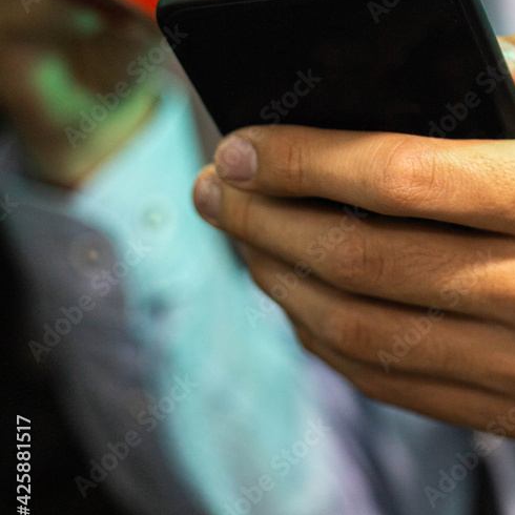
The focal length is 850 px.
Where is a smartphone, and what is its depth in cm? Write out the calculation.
Pixel: (346, 48)
Edges: (160, 23), (507, 67)
Size in pixels = sqrt((507 - 160)^2 + (67 - 23)^2) = 350 px
Real size: about 7.2 cm
Depth = focal length * real size / size in pixels = 850 * 7.2 / 350 = 17.5 cm
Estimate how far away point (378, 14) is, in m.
0.166
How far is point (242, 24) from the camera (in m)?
0.175
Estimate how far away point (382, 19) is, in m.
0.167
